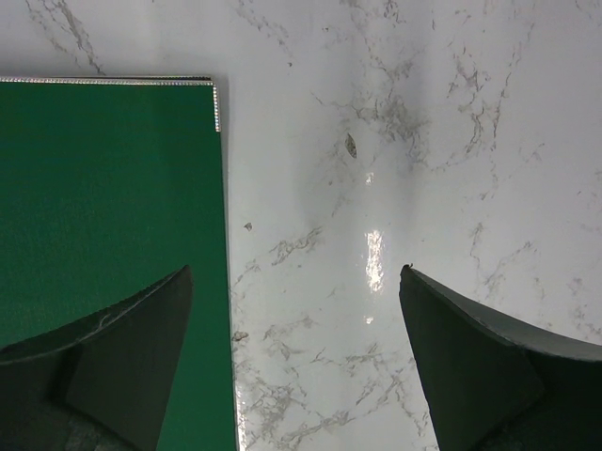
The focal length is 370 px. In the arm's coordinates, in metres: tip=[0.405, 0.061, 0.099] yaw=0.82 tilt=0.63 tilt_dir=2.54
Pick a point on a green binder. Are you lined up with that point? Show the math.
Green binder: pixel (111, 182)
Going straight down, the gripper lands at: (310, 227)
Gap right in the picture ≈ -0.114 m
Gap up in the picture ≈ 0.030 m
Picture right, in the arm's axes = (cos(yaw), sin(yaw)) = (cos(0.82), sin(0.82)) = (0.682, 0.731)
Picture up, in the arm's axes = (-sin(yaw), cos(yaw)) = (-0.731, 0.682)
Move = gap right × picture right + gap up × picture up = -0.114 × (0.682, 0.731) + 0.030 × (-0.731, 0.682) = (-0.100, -0.063) m
New position = tip + move = (0.405, 0.061) + (-0.100, -0.063) = (0.305, -0.002) m
Distance to move = √((-0.100)² + (-0.063)²) = 0.118 m
Lined up (within 0.02 m)? 0.118 ≥ 0.02, so no
